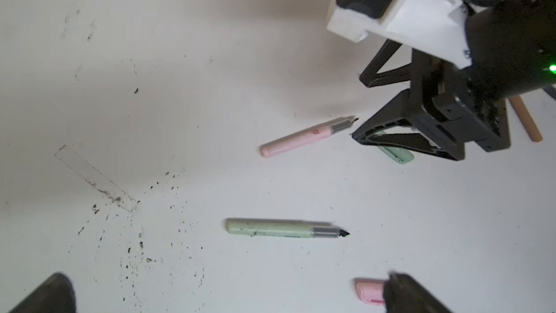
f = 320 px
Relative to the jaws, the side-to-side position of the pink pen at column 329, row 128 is 11.0 cm right.
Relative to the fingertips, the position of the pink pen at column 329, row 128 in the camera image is higher.
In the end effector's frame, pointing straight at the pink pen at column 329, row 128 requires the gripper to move down.
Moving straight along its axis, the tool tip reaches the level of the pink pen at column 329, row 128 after 23.9 cm.
